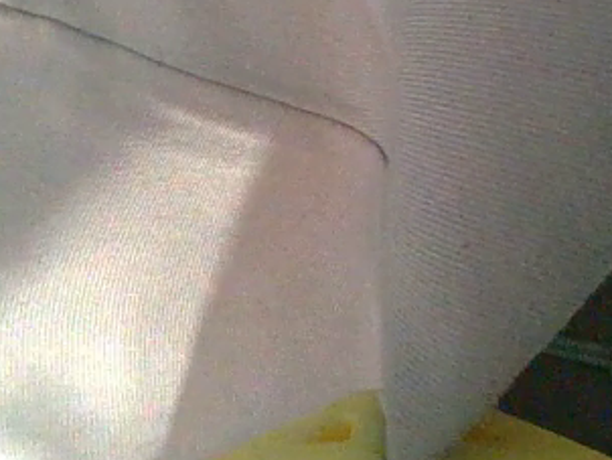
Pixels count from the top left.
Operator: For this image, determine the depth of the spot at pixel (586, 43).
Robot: 9.5 centimetres.
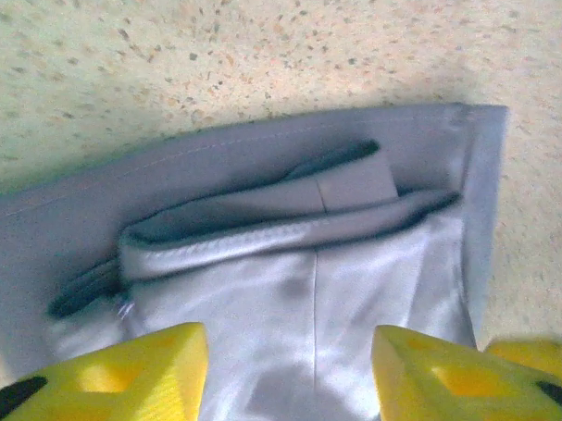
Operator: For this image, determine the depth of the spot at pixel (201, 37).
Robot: 14.2 centimetres.
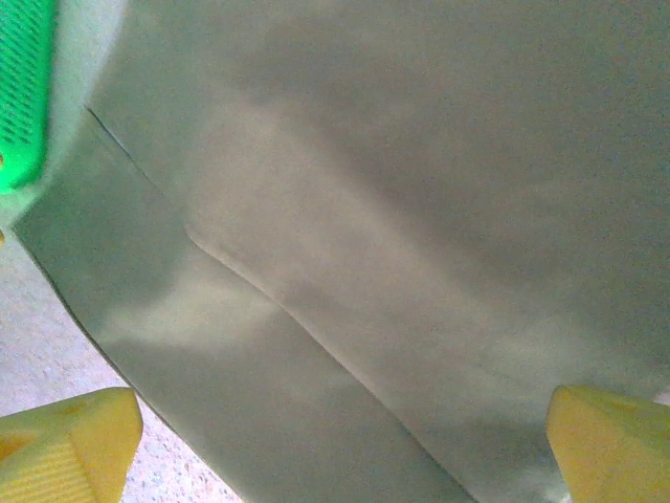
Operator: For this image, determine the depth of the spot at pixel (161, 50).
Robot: 28.2 centimetres.
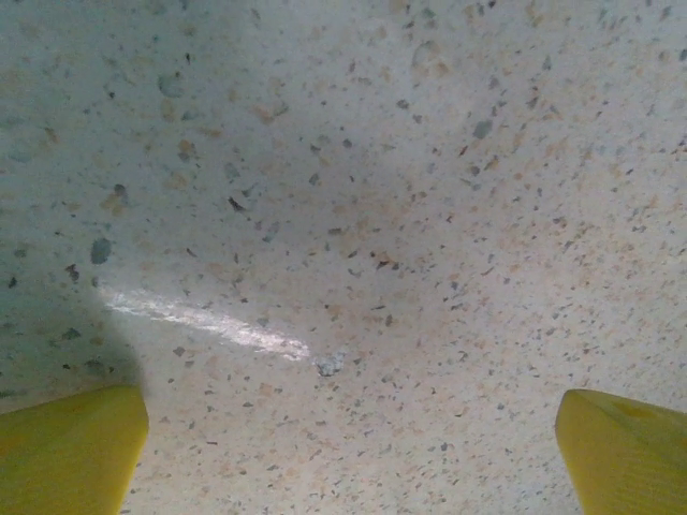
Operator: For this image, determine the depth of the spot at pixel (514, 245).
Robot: 11.9 centimetres.
